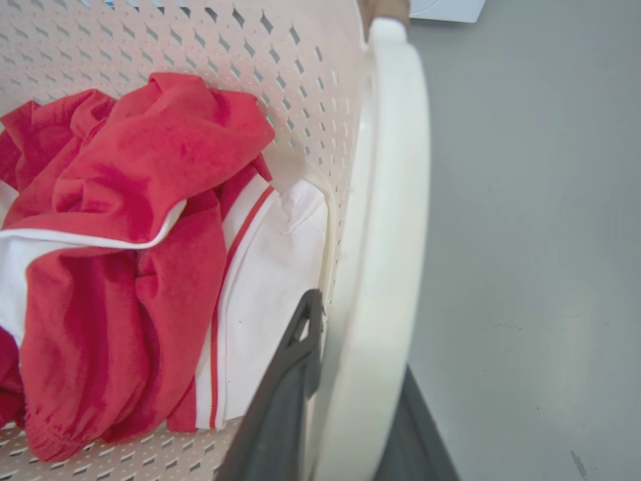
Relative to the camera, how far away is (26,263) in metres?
0.143

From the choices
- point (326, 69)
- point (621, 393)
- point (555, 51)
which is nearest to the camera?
point (326, 69)

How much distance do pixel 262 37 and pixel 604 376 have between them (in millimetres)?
260

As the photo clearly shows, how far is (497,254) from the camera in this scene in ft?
0.688

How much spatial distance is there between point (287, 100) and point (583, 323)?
0.215m

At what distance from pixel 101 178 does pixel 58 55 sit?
82 millimetres

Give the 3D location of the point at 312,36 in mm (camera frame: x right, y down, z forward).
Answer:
(-3, -78, 132)

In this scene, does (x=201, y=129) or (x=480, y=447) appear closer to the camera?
(x=201, y=129)

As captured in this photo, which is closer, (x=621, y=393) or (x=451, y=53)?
(x=621, y=393)

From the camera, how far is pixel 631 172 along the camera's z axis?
0.200 m

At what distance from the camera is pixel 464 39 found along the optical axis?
241mm

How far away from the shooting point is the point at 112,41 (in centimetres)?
16.0

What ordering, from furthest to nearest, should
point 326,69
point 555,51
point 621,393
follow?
point 555,51 → point 621,393 → point 326,69

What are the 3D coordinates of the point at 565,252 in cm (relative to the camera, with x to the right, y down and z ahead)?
(15.4, 0.7, 20.1)

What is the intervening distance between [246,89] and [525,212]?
18.4 cm

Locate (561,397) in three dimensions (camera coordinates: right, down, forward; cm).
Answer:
(14.8, 9.5, 18.6)

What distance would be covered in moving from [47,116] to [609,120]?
1.107 feet

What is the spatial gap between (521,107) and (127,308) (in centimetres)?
27.0

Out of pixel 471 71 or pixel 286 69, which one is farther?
pixel 471 71

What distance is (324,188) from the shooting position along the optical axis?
0.193 m

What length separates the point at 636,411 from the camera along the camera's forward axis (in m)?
0.176

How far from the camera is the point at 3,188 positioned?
0.192 m

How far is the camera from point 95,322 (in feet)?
0.523
